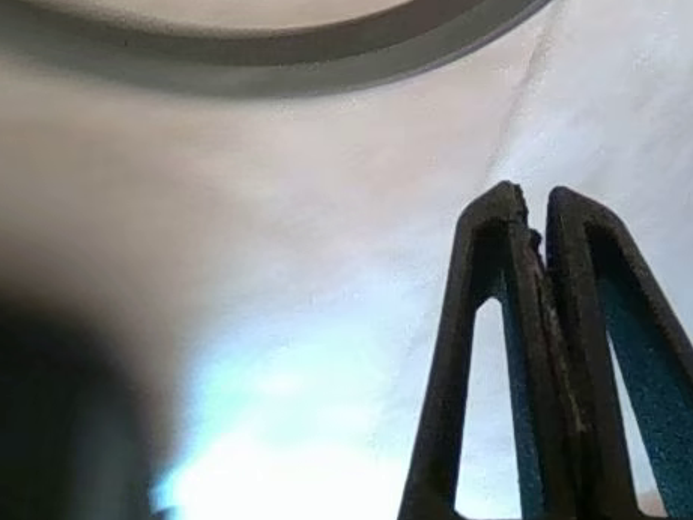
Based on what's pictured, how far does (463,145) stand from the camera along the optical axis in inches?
15.94

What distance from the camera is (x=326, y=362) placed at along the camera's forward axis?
0.604 metres

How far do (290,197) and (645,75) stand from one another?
0.549 ft

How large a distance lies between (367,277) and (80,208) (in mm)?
144

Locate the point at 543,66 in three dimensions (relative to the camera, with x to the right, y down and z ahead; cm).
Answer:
(7.5, -7.3, 36.0)

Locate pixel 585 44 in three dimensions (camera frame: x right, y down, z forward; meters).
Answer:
(0.089, -0.079, 0.348)

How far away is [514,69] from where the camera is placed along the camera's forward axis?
0.362 meters

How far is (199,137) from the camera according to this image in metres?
0.408

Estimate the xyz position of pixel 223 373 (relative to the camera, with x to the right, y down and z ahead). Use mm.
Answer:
(-74, 71, 621)

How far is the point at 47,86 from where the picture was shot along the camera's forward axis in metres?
0.383

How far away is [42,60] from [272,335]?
0.244m

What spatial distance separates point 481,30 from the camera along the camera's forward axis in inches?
13.15

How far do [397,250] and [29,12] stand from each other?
8.23 inches

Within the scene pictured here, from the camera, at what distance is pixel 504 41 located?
13.73 inches

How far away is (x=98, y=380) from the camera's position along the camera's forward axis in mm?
592

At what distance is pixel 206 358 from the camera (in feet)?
1.981

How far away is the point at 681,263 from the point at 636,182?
0.286ft

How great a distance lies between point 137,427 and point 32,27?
33.8cm
